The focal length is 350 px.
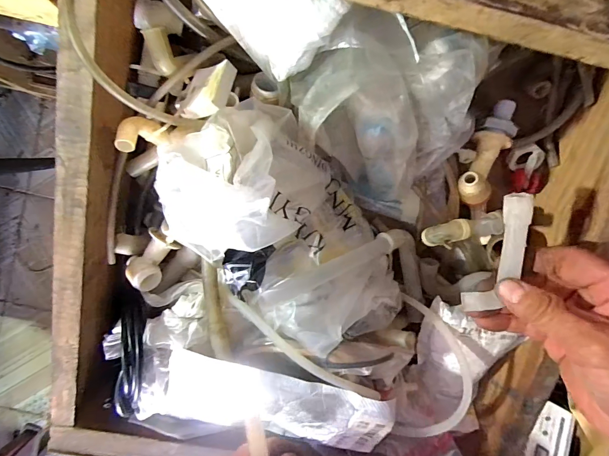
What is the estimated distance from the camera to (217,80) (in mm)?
251

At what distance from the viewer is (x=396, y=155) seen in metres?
0.27

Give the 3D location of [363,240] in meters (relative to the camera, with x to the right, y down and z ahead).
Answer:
(0.051, 0.011, 0.316)

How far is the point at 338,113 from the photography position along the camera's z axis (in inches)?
10.54

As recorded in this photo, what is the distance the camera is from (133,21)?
25.6 cm

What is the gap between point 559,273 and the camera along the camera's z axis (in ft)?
0.85

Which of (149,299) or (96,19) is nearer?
(96,19)

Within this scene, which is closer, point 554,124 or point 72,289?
point 72,289

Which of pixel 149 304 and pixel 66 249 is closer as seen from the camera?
pixel 66 249

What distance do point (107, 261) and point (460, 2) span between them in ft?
1.01

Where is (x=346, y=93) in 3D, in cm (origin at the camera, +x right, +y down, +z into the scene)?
(2.6, -8.6, 22.7)

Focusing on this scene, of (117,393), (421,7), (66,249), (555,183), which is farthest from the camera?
(555,183)

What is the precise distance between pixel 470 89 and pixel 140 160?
262 millimetres

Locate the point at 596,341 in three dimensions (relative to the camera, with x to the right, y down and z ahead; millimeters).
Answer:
(169, 66, 218)

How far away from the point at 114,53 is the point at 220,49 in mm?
77

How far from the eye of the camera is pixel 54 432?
29.8 centimetres

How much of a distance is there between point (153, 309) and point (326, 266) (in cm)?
16.7

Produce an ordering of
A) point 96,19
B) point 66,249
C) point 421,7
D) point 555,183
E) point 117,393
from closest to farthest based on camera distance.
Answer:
1. point 421,7
2. point 96,19
3. point 66,249
4. point 117,393
5. point 555,183

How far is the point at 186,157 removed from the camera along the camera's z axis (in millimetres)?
238

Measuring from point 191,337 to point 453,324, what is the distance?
22.8cm

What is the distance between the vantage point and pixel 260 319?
0.29 metres

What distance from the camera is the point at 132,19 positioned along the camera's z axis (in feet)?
0.84

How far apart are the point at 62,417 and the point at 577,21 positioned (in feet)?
1.45
